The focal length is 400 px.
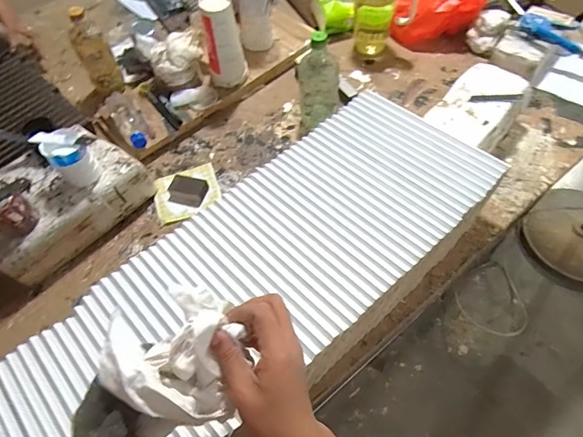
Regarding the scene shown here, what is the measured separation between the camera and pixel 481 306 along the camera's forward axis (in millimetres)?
1359

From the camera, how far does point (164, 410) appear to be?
1.124 feet

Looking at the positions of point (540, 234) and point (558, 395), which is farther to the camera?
point (540, 234)

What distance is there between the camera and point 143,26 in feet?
2.664

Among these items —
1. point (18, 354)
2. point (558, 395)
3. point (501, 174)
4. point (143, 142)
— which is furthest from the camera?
point (558, 395)

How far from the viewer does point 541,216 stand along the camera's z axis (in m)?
1.457

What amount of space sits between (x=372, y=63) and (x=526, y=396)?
109.0cm

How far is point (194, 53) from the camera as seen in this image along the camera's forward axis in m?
0.796

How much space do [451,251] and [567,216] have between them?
1075 millimetres

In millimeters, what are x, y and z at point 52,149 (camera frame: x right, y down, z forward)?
(-342, -99, 578)

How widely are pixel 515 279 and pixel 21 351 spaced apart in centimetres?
142.4

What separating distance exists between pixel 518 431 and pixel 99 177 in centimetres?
131.5

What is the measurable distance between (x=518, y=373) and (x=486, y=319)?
17.8 cm

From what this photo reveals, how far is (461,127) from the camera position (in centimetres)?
68.3

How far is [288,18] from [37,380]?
0.903m

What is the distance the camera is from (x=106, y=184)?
652 mm

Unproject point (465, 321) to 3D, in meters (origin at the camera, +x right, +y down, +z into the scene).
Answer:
(0.578, 0.342, 1.343)

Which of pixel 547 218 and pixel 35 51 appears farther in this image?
pixel 547 218

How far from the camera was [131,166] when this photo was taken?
675 mm

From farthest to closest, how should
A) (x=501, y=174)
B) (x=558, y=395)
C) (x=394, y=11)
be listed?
(x=558, y=395) → (x=394, y=11) → (x=501, y=174)

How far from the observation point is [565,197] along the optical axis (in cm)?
145.4

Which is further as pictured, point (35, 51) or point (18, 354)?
point (35, 51)

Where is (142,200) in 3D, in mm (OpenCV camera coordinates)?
(-269, -32, 728)
